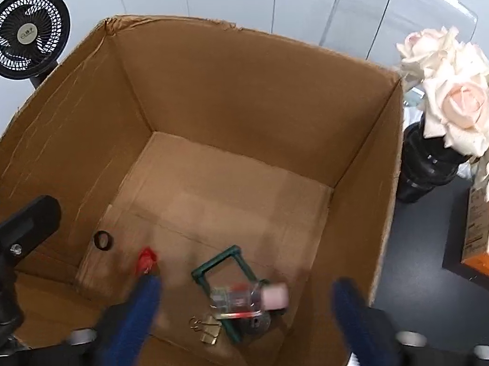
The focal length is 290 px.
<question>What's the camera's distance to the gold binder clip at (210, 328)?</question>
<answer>Around 12 inches.</answer>
